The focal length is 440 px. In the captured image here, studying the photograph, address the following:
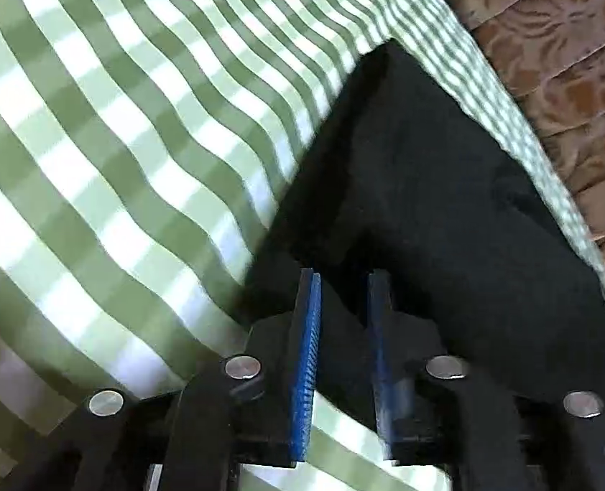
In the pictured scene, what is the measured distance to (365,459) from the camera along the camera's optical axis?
0.563ft

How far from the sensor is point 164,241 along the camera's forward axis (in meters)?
0.14

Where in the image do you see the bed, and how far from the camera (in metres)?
(8,97), 0.110 metres

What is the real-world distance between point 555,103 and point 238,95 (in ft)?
1.59

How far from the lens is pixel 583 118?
47.7 centimetres

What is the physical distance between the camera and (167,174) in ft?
0.48

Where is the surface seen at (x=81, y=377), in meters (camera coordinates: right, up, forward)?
(-0.063, -0.040, 0.113)

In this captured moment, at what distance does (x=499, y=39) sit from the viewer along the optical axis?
47.6 cm

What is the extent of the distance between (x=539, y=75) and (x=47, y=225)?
56.1 centimetres

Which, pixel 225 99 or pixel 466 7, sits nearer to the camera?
pixel 225 99

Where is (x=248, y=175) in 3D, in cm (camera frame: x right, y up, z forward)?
(-2.2, 2.7, 17.4)

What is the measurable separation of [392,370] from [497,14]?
53.0 cm

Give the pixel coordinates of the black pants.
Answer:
(438,212)

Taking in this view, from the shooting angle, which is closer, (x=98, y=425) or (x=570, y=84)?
(x=98, y=425)

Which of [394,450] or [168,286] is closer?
[394,450]

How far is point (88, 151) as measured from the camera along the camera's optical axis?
0.13 meters

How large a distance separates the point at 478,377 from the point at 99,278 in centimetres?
10.5

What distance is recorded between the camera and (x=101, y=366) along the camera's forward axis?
0.12 m

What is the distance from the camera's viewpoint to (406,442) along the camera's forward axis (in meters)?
0.07
